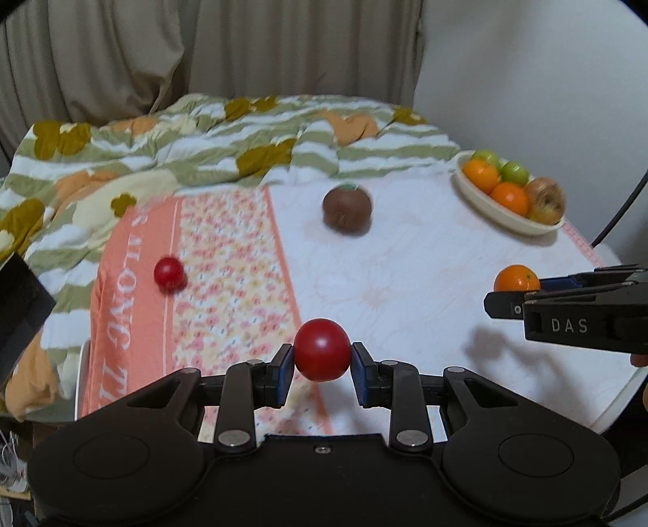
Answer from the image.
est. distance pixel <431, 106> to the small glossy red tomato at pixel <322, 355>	57.8 inches.
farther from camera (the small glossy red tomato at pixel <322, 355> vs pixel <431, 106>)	Pixel <431, 106>.
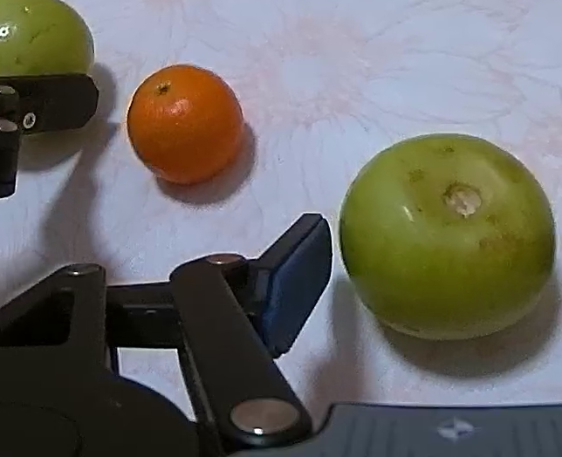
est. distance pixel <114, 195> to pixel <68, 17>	2.5 inches.
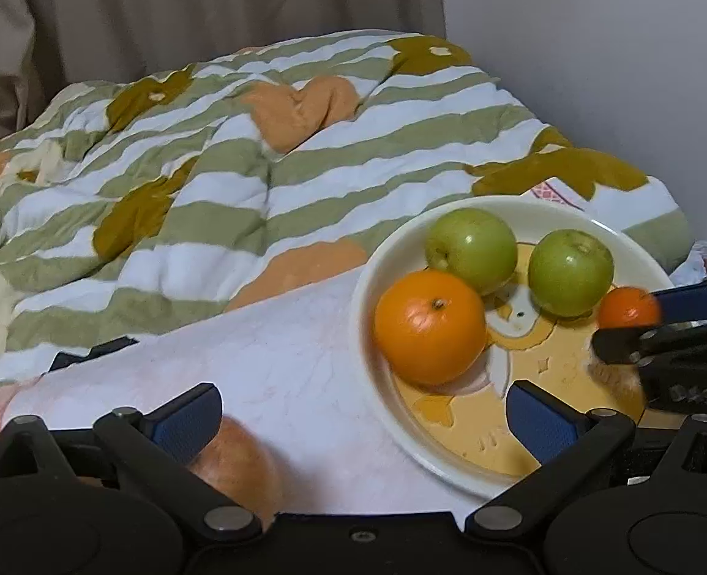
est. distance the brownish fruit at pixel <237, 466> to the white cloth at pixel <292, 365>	3.8 inches.
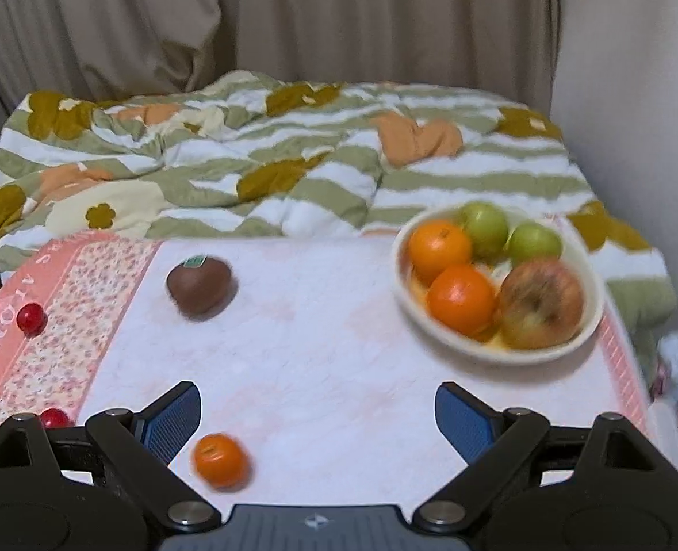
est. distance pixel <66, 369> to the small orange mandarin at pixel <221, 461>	7.9 inches.
